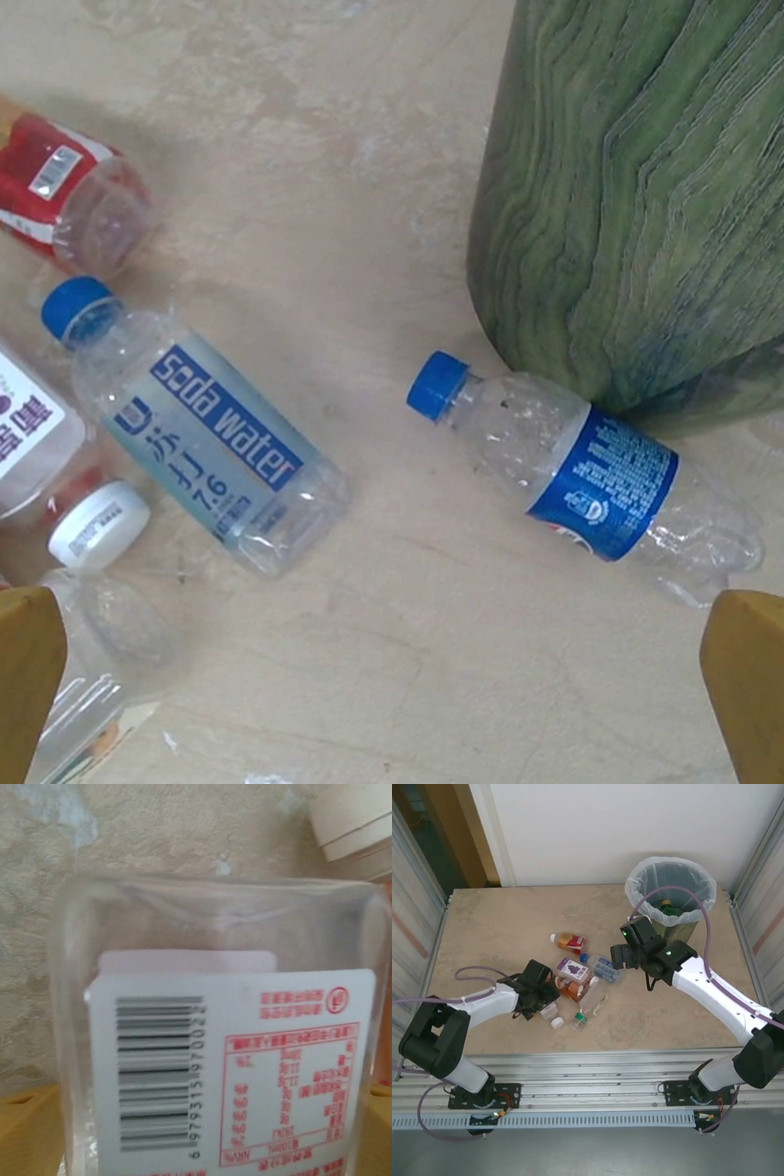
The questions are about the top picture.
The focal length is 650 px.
The along-axis distance from the fingertips to the crumpled blue-label bottle located at x=604, y=482 works out to 15 centimeters.
The along-axis distance from the fingertips to the bin located at x=676, y=196 works out to 9 centimeters.
The along-axis distance from the fingertips to the red-label bottle located at x=23, y=164 works out to 23 centimeters.
Aligning the TCP with the crumpled blue-label bottle located at x=604, y=482 requires a shift to the right.
